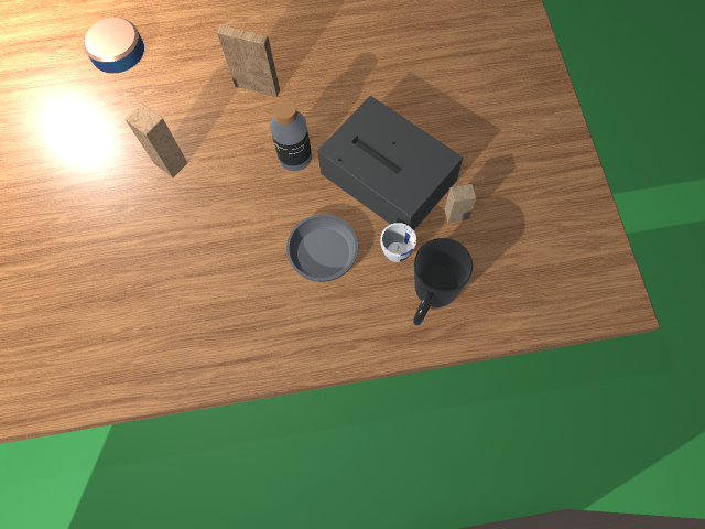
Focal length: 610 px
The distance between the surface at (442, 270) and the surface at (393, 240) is 8 centimeters.
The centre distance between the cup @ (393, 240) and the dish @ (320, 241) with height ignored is 10 centimeters.
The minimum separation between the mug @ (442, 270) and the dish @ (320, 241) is 8 centimeters.
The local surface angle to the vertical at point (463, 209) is 0°.
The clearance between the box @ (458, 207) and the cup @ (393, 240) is 6 centimeters.
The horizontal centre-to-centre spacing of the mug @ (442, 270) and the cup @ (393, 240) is 7 centimeters.
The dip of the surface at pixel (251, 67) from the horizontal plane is 90°.
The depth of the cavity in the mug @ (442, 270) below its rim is 8 centimeters.
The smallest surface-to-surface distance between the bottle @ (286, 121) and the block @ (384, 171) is 2 centimeters.
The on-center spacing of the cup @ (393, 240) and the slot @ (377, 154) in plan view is 12 centimeters.
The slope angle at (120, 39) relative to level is 0°.
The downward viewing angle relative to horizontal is 69°.
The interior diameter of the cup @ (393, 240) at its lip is 4 centimeters.
